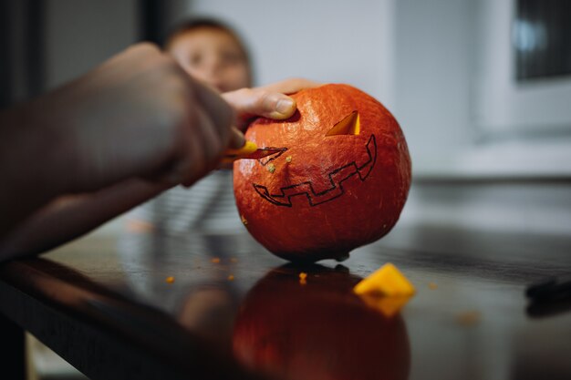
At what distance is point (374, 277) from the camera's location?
425 mm

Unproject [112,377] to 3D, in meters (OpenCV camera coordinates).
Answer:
(-0.10, 0.11, 0.32)

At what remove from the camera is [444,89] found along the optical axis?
5.45 feet

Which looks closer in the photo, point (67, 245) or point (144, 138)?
point (144, 138)

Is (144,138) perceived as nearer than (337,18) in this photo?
Yes

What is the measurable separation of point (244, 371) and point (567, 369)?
15 centimetres

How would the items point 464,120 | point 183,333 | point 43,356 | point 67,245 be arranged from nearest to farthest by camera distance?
point 183,333
point 67,245
point 43,356
point 464,120

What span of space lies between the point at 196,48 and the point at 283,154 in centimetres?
144

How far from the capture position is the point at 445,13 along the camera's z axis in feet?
5.33

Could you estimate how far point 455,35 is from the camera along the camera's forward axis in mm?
1649

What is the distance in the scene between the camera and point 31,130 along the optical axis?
12.3 inches

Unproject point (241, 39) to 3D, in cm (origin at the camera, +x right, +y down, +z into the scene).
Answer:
(-17, -58, 209)

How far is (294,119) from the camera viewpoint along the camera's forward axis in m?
0.57

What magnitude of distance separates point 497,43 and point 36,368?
4.83 feet

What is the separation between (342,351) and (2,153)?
217 mm

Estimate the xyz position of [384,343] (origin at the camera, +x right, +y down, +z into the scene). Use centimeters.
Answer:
(5, 8, 30)

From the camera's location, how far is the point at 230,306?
0.40 metres

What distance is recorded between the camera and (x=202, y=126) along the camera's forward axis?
0.38m

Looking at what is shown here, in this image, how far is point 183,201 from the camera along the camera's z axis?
1.80 meters

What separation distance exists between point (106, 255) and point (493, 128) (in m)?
1.26

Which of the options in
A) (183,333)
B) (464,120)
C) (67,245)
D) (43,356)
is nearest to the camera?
(183,333)

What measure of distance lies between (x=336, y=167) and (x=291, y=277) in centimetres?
12
